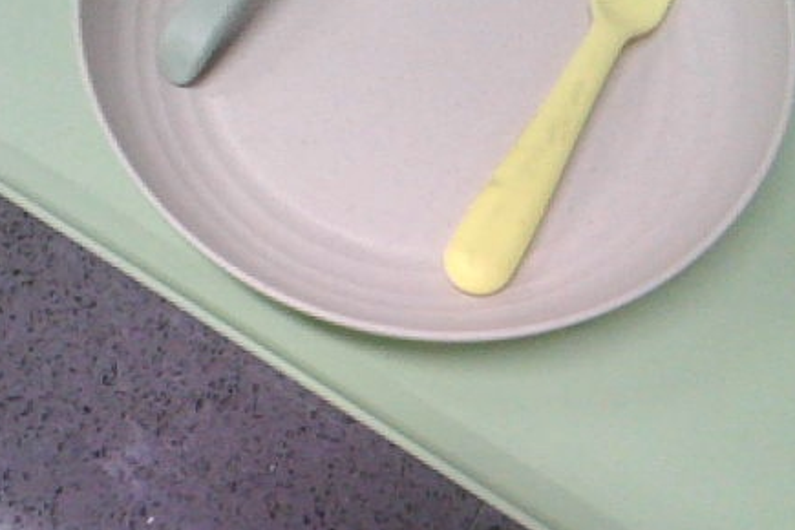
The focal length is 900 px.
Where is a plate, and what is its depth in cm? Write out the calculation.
Location: (322, 161)
Opposite edges: (117, 150), (775, 150)
Span in pixels = 775 - 117 = 658 px
True span ≈ 19.4 cm
Distance from the camera = focal length · true span / span in pixels = 900 · 19.4 / 658 = 26.5 cm
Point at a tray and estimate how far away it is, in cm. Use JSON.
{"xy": [700, 439], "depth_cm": 27.5}
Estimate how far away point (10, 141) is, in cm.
29.2
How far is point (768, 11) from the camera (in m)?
0.285
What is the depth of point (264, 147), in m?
0.293
